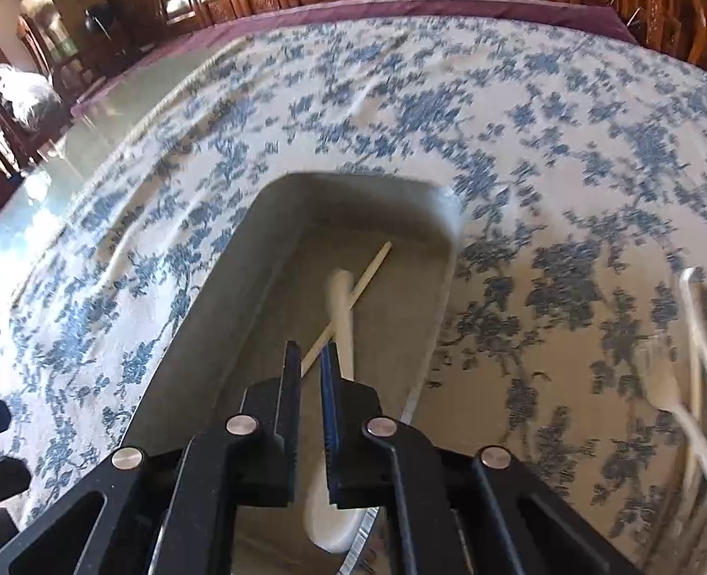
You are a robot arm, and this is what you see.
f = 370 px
Seen from the camera, point (27, 295) lies at a depth of 0.311 m.
A straight line from point (77, 37) to point (552, 96) would be 1.951 m long.
Point (608, 380) is at a depth of 0.166 m.
A straight line from point (251, 306) to point (27, 295) would be 0.335 m long.
Relative to the camera, point (552, 96) sits at a depth of 0.301 m.
